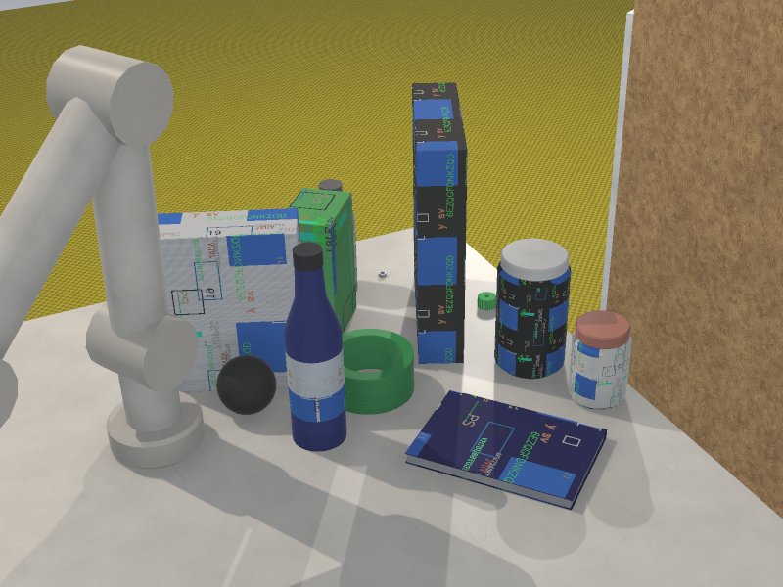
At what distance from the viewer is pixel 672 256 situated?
5.582ft

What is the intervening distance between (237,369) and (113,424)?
0.144 m

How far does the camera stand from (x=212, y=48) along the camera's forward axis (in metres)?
4.719

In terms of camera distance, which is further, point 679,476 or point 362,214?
point 362,214

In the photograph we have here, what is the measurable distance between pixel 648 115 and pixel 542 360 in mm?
560

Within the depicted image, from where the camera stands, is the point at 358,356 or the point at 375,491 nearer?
the point at 375,491

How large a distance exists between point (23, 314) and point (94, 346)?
19.3 centimetres

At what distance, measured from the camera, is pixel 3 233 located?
37.20 inches

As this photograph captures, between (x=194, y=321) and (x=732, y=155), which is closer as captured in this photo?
(x=194, y=321)

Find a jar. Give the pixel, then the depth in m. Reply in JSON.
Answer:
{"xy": [531, 308], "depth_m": 1.248}

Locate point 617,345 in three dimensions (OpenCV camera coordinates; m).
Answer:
(0.244, 0.057, 1.205)

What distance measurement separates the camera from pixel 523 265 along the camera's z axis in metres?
1.236

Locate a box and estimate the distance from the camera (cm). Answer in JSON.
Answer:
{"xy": [231, 286], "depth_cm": 122.4}

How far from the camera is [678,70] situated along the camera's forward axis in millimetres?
1584

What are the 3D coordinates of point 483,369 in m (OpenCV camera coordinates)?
(0.110, 0.090, 1.323)

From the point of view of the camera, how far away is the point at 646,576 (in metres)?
1.032

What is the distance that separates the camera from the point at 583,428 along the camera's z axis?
3.939ft

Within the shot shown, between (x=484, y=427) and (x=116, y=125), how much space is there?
503mm

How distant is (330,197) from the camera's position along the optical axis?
53.17 inches
